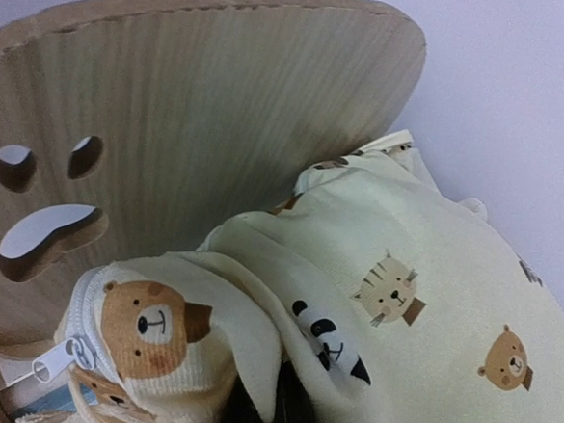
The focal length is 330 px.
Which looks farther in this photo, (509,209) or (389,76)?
(509,209)

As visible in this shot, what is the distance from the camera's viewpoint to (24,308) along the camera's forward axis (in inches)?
4.58

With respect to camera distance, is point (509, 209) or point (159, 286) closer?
point (159, 286)

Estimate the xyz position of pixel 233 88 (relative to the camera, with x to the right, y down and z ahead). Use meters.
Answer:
(-0.016, -0.042, 0.106)

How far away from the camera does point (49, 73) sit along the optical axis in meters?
0.056

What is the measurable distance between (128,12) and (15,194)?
5.9 cm

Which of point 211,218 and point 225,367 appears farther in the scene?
point 211,218

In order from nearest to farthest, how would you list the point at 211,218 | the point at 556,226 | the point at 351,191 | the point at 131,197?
the point at 131,197, the point at 351,191, the point at 211,218, the point at 556,226

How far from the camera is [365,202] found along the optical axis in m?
0.160

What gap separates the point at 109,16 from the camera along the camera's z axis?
0.187 ft

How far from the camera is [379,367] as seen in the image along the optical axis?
0.107 metres

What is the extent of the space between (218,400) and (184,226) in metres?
0.115

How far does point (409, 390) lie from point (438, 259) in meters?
0.066

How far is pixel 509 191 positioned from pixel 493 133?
79 mm

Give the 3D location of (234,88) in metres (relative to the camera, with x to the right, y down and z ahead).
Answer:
(-0.016, -0.042, 0.107)

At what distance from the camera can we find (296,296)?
111 mm

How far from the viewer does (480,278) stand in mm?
148

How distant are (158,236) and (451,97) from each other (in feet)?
1.291

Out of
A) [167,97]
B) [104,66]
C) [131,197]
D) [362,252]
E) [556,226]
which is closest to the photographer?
[104,66]

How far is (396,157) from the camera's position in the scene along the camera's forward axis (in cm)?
24.3

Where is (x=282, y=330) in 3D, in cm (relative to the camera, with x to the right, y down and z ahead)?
(0.0, 3.3, 8.9)

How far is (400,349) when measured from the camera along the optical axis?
11.8 cm

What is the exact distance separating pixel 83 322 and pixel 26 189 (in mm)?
42
